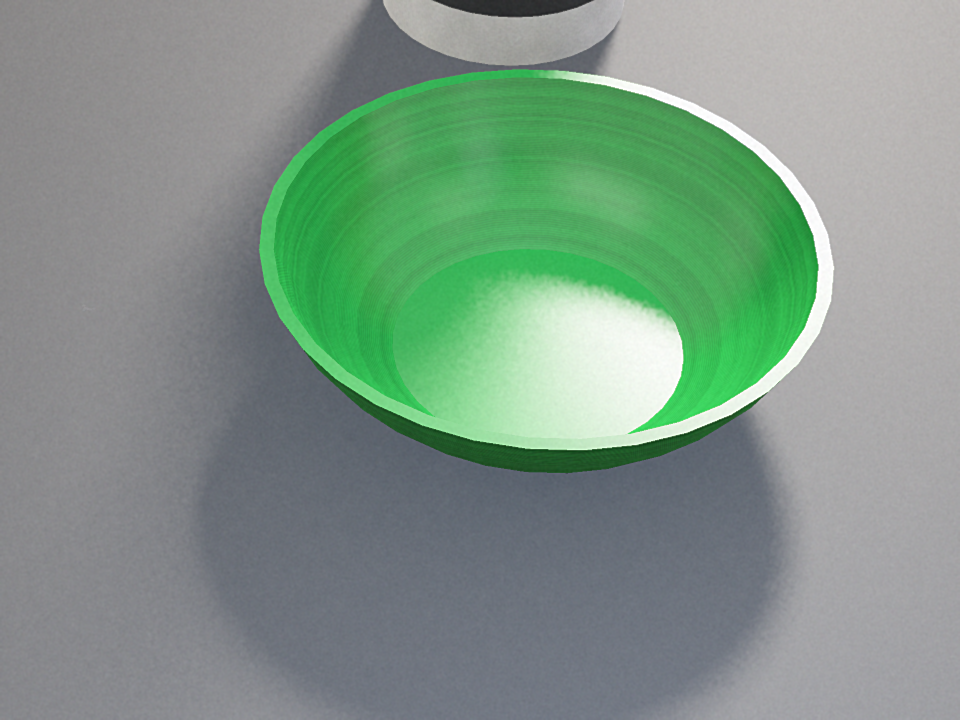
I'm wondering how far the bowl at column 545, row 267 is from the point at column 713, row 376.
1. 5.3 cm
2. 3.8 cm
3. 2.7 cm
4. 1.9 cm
1. 5.3 cm
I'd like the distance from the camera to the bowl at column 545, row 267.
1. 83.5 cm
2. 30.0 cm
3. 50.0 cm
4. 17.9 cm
3. 50.0 cm
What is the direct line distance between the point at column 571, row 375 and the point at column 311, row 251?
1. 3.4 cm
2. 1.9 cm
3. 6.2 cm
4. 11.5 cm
3. 6.2 cm
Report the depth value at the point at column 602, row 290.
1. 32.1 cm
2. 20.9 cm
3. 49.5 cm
3. 49.5 cm
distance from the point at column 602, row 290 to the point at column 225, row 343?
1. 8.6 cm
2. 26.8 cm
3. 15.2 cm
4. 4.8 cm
1. 8.6 cm
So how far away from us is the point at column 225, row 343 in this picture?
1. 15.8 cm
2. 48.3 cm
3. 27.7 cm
2. 48.3 cm
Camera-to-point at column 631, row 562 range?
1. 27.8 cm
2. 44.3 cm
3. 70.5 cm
2. 44.3 cm
